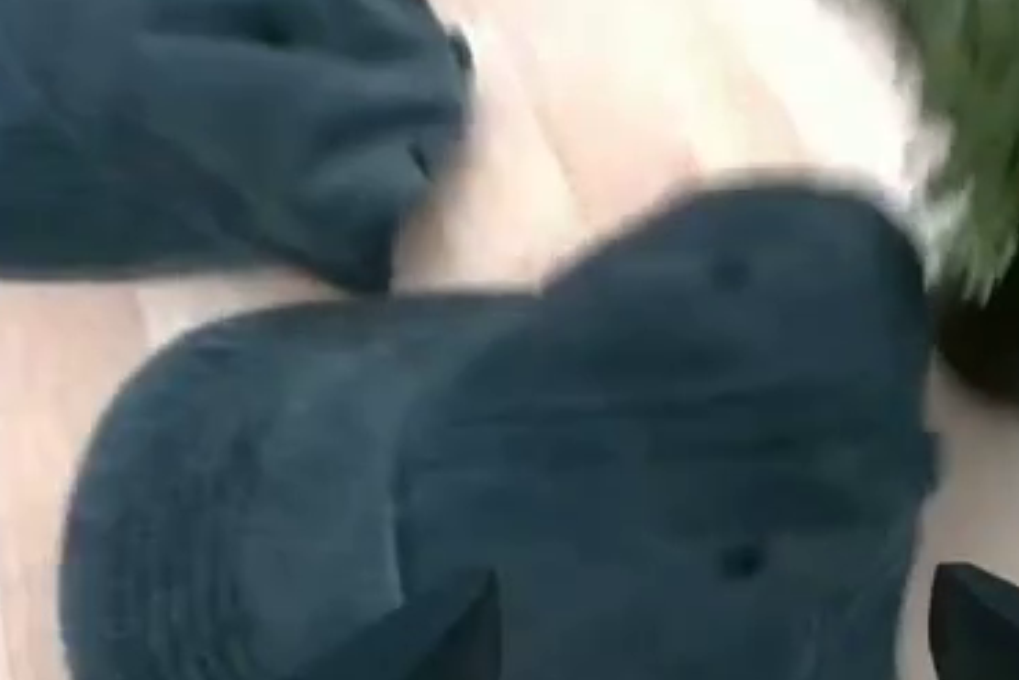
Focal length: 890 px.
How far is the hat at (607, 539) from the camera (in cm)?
19.6
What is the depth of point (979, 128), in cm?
17.3
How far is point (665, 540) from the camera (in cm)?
18.4
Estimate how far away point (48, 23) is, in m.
0.239
